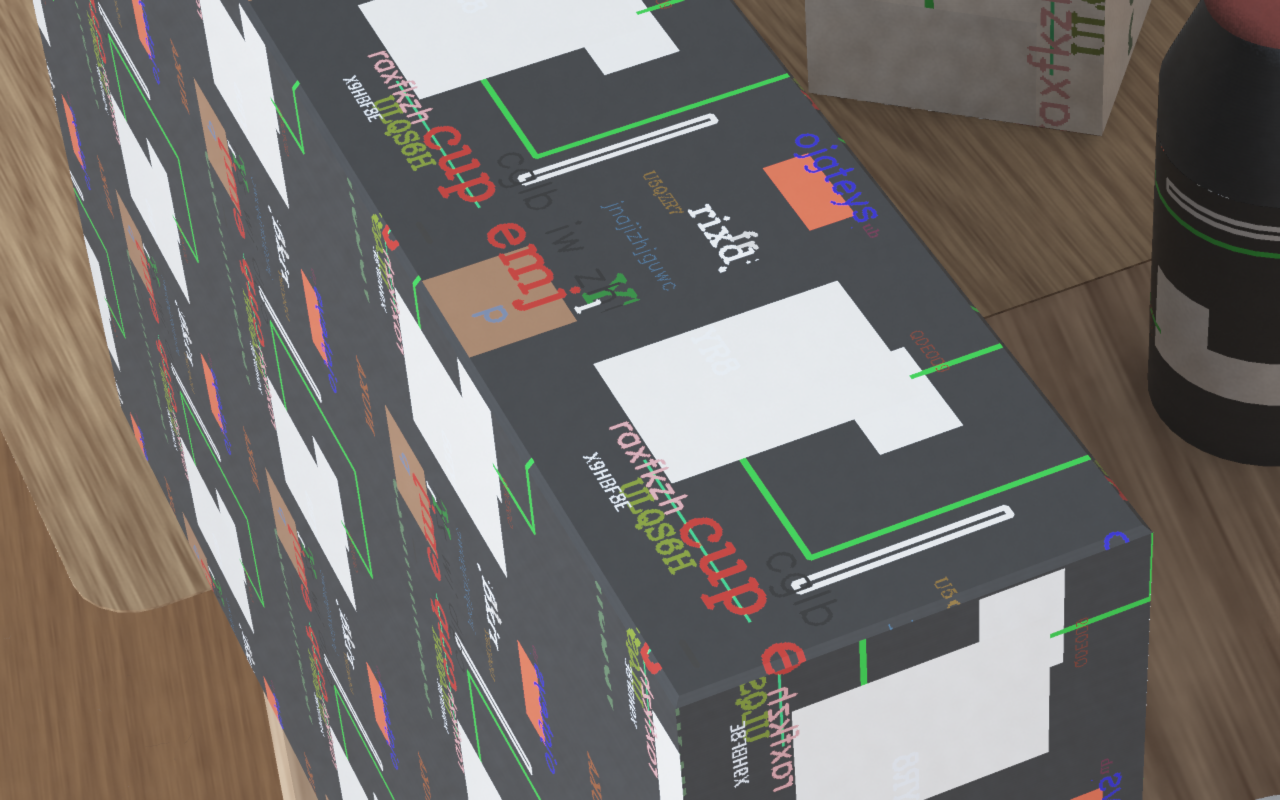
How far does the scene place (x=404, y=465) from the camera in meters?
0.460

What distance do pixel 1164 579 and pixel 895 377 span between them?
0.254 metres

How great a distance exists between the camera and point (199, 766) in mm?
1807

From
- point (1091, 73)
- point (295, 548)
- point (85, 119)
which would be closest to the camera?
point (295, 548)

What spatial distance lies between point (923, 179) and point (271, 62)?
0.291 m

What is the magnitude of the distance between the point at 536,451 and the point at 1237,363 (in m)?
0.278

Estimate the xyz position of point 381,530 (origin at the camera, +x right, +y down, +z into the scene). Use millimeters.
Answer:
(-34, 17, 488)

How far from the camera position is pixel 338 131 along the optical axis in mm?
441

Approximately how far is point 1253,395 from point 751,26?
0.228m

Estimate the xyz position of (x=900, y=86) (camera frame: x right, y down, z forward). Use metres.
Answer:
(0.052, -0.062, 0.742)

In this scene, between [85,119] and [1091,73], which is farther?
[1091,73]

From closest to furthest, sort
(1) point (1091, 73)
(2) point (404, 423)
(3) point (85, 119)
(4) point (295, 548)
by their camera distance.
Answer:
(2) point (404, 423) < (4) point (295, 548) < (3) point (85, 119) < (1) point (1091, 73)

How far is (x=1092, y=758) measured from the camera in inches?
15.94

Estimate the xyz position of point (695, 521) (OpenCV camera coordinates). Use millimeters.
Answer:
(6, 13, 389)

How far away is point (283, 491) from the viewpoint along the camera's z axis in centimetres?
55.2

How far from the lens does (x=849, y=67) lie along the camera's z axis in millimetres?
743

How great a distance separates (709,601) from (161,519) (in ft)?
1.007

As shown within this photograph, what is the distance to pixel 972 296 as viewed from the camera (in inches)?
27.70

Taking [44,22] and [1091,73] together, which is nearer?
[44,22]

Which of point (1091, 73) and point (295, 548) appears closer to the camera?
point (295, 548)

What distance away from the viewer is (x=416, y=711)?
0.507m

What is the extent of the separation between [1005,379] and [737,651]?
1.91 inches

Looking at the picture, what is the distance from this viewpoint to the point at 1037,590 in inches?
15.08
